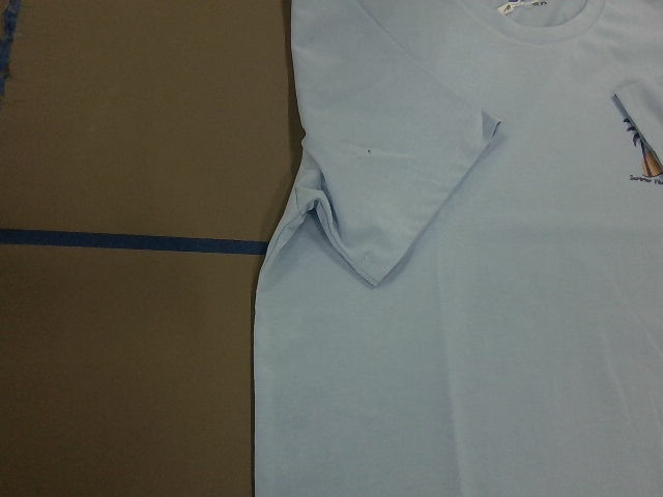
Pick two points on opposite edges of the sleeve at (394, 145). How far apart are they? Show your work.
Actual size ≈ 14.5 cm
Opposite edges: (305, 136), (479, 155)
Size in the image = √((479 - 305)² + (155 - 136)²) = 175 px
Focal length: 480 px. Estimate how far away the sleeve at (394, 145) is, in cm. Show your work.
Depth = focal length × actual size / size in the image = 480 × 14.5 / 175 = 39.8 cm
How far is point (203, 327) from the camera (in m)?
0.320
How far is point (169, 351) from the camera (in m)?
0.311
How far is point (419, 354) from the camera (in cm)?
34.4
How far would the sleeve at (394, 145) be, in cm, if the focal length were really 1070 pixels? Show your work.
Depth = focal length × actual size / size in the image = 1070 × 14.5 / 175 = 88.7 cm
